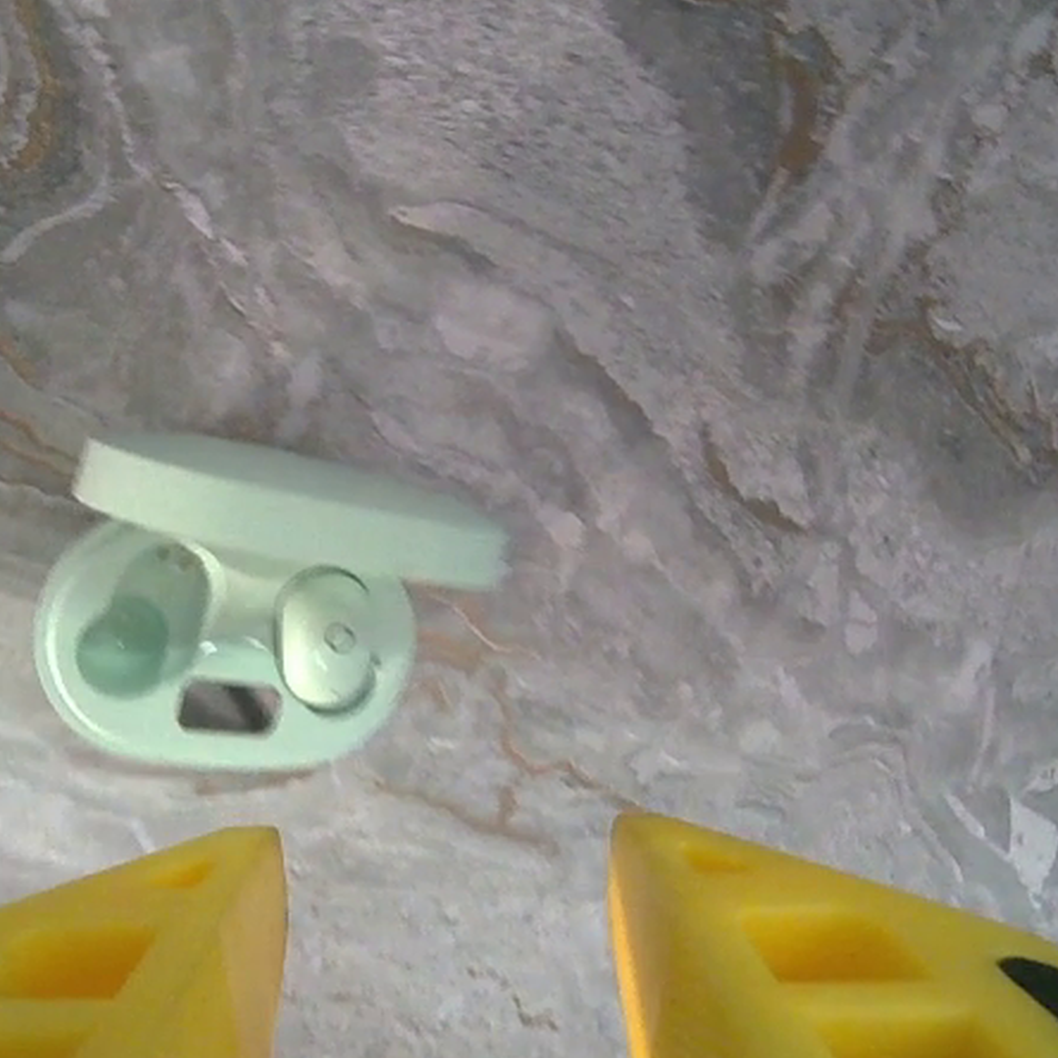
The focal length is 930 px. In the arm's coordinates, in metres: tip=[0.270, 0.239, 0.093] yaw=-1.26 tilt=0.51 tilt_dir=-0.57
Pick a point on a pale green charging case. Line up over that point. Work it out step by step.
Pale green charging case: pixel (227, 630)
Going straight down, the gripper lands at: (301, 698)
Offset right in the image: about -0.011 m
Offset up in the image: about 0.012 m
Image right, in the arm's axes = (cos(yaw), sin(yaw)) = (cos(-1.26), sin(-1.26)) = (0.306, -0.952)
Image up, in the arm's axes = (-sin(yaw), cos(yaw)) = (0.952, 0.306)
Move = offset right * image right + offset up * image up = -0.011 * (0.306, -0.952) + 0.012 * (0.952, 0.306) = (0.008, 0.014) m
Goal = tip + move = (0.270, 0.239) + (0.008, 0.014) = (0.278, 0.253) m
Length of the move = sqrt(0.008^2 + 0.014^2) = 0.016 m
Lined up before moving (within 0.02 m)? 0.016 < 0.02, so yes
